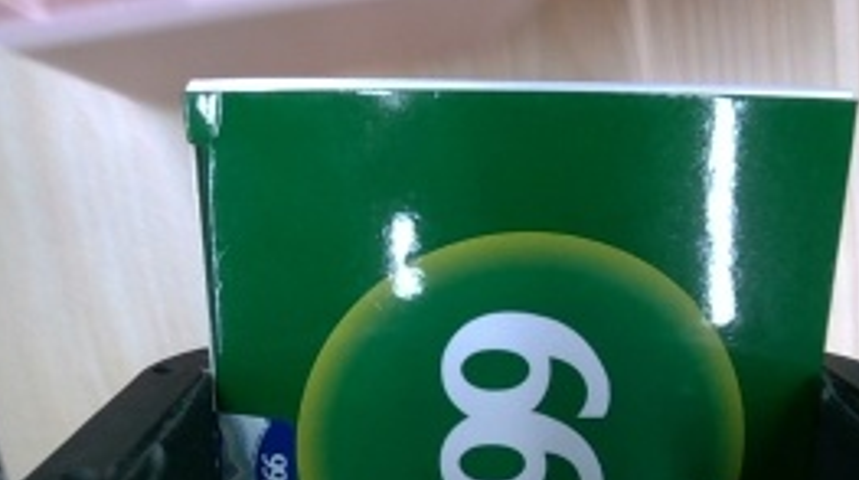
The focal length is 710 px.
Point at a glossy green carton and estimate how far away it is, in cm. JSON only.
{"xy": [520, 262], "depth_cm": 8.1}
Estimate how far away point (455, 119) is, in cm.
7.8
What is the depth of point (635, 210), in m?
0.080
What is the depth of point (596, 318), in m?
0.083
